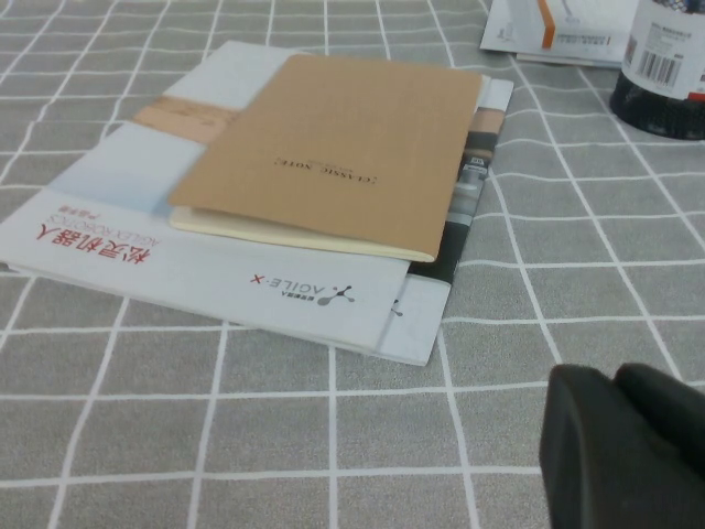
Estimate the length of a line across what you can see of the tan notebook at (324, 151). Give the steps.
Physical span ~ 14.6 cm
Edge pixels: (215, 138), (457, 167)
Span in the image = sqrt((457 - 215)**2 + (167 - 138)**2) = 244 px
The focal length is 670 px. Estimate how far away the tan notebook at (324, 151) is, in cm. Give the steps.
Depth = focal length * physical span / span in the image = 670 * 14.6 / 244 = 40.1 cm
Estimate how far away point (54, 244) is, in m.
0.345
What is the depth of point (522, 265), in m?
0.338
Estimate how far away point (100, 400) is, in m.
0.275
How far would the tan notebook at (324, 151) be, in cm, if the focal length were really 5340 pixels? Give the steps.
Depth = focal length * physical span / span in the image = 5340 * 14.6 / 244 = 319.5 cm
